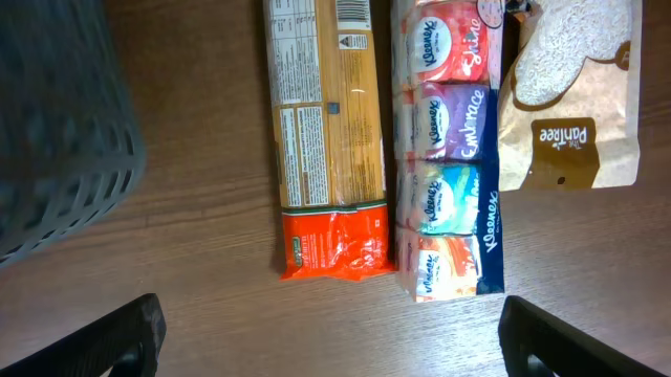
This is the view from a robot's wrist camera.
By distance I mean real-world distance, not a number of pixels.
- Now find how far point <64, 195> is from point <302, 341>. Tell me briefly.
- Roughly 22.5 cm.
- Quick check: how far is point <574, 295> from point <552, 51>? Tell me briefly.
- Straight line: 23.0 cm.
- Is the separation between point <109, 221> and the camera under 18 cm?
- No
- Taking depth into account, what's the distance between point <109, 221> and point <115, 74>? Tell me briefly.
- Around 12.1 cm, point to point.
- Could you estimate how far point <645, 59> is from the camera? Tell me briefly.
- 31.2 cm.
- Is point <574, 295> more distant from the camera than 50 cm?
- No
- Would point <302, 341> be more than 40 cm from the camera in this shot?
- No
